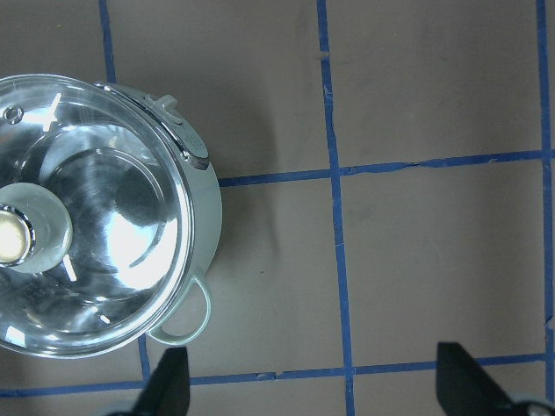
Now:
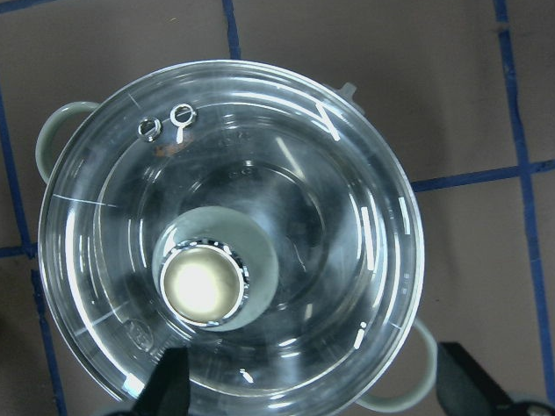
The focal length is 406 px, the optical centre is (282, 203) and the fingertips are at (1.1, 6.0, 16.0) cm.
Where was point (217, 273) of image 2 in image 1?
[16, 231]
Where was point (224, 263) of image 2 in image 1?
[20, 225]
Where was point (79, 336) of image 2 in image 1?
out of view
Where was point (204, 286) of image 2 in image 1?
[8, 239]
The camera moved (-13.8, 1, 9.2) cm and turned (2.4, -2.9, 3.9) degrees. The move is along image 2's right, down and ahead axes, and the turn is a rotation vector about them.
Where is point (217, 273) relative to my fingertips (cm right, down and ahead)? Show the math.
In image 1: (16, 231)
Lens distortion: small
With the camera's turn undone = (16, 231) rotated by (-2.4, 2.9, -3.9) degrees = (46, 264)
Shift in x = 46 - 217 = -171 px
Pixels from centre = 46 - 282 = -236 px
Depth = (focal length · move right - pixels from centre · move ahead) / shift = (406 · (-13.8) - (-236) · 9.2) / (-171) = (-5602.8 - (-2171.2)) / (-171) = -3431.6 / (-171) = 20.1 cm
Right of the camera = (x - centre x) · depth / focal length = (217 - 282) · 20.1 / 406 = -3.2 cm
Down from the camera = (y - centre y) · depth / focal length = (273 - 203) · 20.1 / 406 = 3.5 cm
From the fingertips = (right, down, depth) - fingertips = (-3.2, 3.5, 20.1) - (1.1, 6.0, 16.0) = (-4.3, -2.5, 4.1) cm
Is that point where the fingertips would close? no
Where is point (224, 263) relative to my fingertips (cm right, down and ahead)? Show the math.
In image 1: (20, 225)
Lens distortion: small
With the camera's turn undone = (20, 225) rotated by (-2.4, 2.9, -3.9) degrees = (50, 258)
Shift in x = 50 - 224 = -174 px
Pixels from centre = 50 - 282 = -232 px
Depth = (focal length · move right - pixels from centre · move ahead) / shift = (406 · (-13.8) - (-232) · 9.2) / (-174) = (-5602.8 - (-2134.4)) / (-174) = -3468.4 / (-174) = 19.9 cm
Right of the camera = (x - centre x) · depth / focal length = (224 - 282) · 19.9 / 406 = -2.8 cm
Down from the camera = (y - centre y) · depth / focal length = (263 - 203) · 19.9 / 406 = 2.9 cm
From the fingertips = (right, down, depth) - fingertips = (-2.8, 2.9, 19.9) - (1.1, 6.0, 16.0) = (-3.9, -3.1, 3.9) cm
Is that point where the fingertips would close? no
